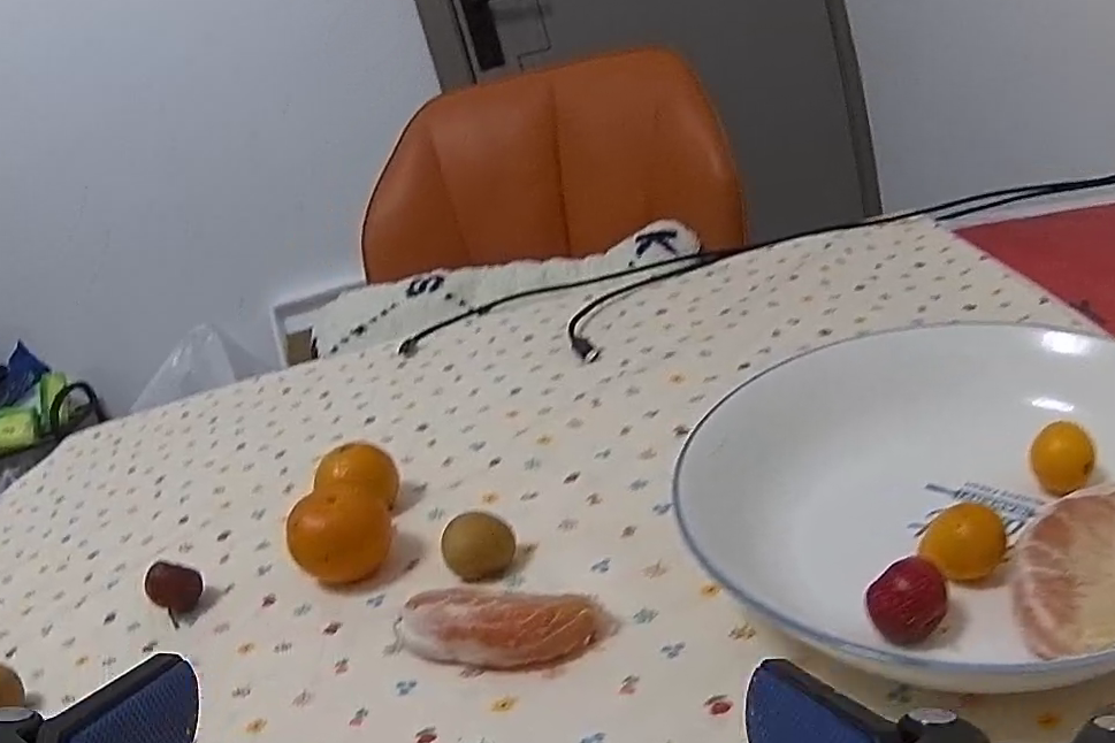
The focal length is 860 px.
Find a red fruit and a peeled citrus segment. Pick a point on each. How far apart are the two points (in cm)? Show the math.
Red fruit: at (906, 603), depth: about 21.5 cm
Peeled citrus segment: at (485, 629), depth: about 27.3 cm
Offset across the image: about 11.7 cm
Depth offset = 27.3 - 21.5 = 5.8 cm
Straight-line distance = sqrt(offset across the image^2 + depth offset^2) = sqrt(11.7^2 + 5.8^2) = 13.1 cm
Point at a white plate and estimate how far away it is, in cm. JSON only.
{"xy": [817, 473], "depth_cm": 30.8}
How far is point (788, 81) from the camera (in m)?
1.635
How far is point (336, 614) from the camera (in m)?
0.337
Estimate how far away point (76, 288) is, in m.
1.887
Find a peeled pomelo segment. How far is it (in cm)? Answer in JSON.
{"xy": [1078, 561], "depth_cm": 19.9}
